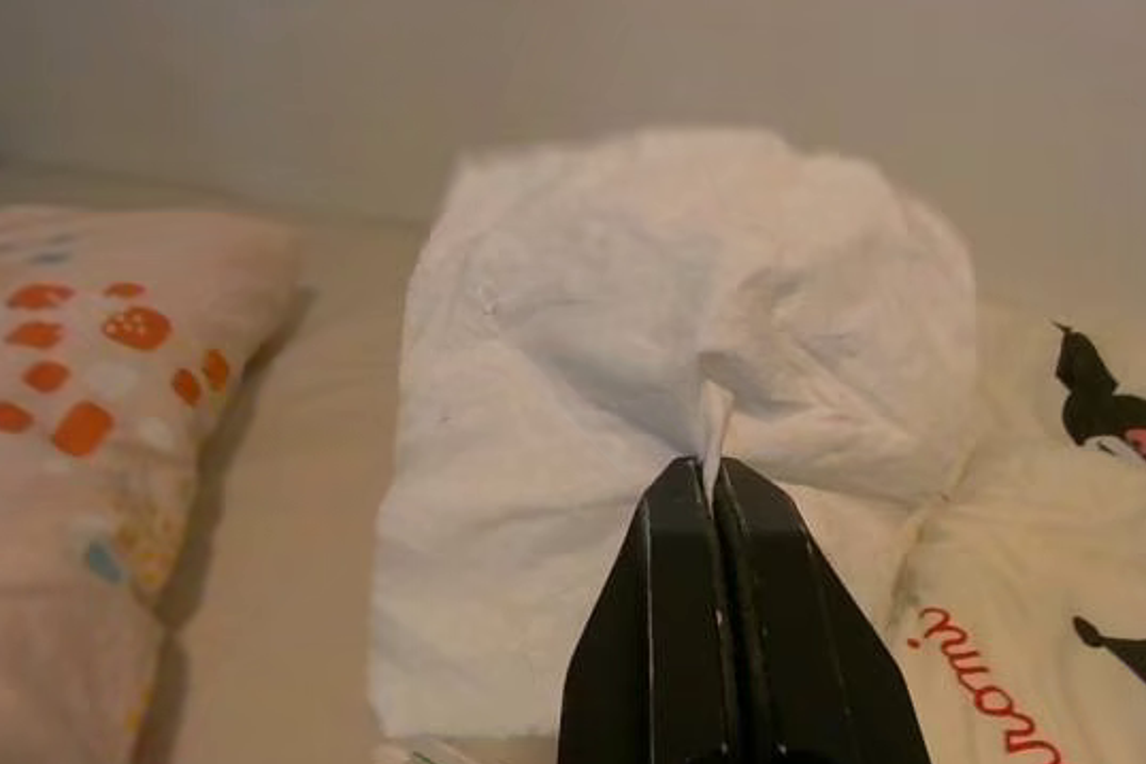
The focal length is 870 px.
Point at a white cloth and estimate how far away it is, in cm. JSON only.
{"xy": [646, 299], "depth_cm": 13.1}
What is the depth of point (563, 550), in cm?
12.6
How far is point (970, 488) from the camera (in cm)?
60.2
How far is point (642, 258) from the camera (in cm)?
13.4
